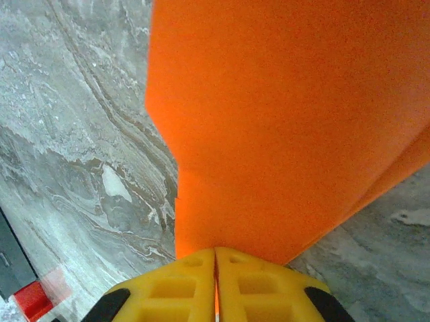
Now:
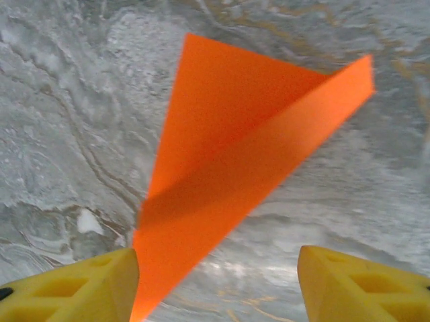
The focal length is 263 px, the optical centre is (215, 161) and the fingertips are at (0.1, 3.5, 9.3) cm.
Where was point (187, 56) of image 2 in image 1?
out of view
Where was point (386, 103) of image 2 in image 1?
out of view
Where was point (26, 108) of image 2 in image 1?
[15, 15]
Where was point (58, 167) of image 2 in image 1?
[67, 104]
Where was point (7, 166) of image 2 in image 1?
[26, 104]
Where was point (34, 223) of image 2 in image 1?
[66, 175]
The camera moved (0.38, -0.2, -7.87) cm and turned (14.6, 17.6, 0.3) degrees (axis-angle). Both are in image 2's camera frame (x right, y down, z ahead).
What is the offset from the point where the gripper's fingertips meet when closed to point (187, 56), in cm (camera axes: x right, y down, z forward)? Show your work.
In image 1: out of view, so can't triangulate
Depth ~ 13.2 cm
Right of the camera = (x - centre x) * depth / focal length = (187 - 215) * 13.2 / 263 = -1.4 cm
Down from the camera = (y - centre y) * depth / focal length = (56 - 161) * 13.2 / 263 = -5.3 cm
From the fingertips = (right, down, depth) - fingertips = (-1.4, -5.3, 13.2) - (0.1, 3.5, 9.3) = (-1.5, -8.8, 3.9) cm
If I closed now, would that point be between the fingertips? no
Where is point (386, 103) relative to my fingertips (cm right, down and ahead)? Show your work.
In image 1: out of view, so can't triangulate
Depth ~ 10.7 cm
Right of the camera = (x - centre x) * depth / focal length = (386 - 215) * 10.7 / 263 = 7.0 cm
Down from the camera = (y - centre y) * depth / focal length = (103 - 161) * 10.7 / 263 = -2.4 cm
From the fingertips = (right, down, depth) - fingertips = (7.0, -2.4, 10.7) - (0.1, 3.5, 9.3) = (6.9, -5.9, 1.4) cm
If I closed now, would that point be between the fingertips? no
